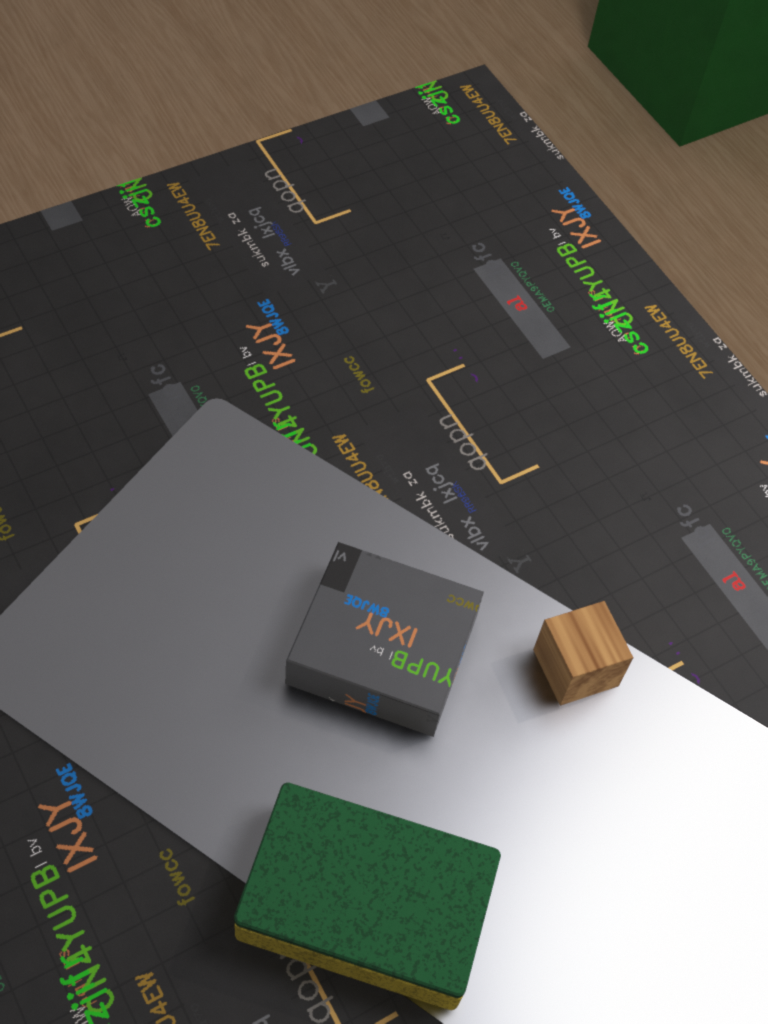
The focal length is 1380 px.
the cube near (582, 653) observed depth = 0.68 m
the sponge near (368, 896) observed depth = 0.61 m
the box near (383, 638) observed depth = 0.69 m
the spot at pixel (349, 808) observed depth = 0.64 m
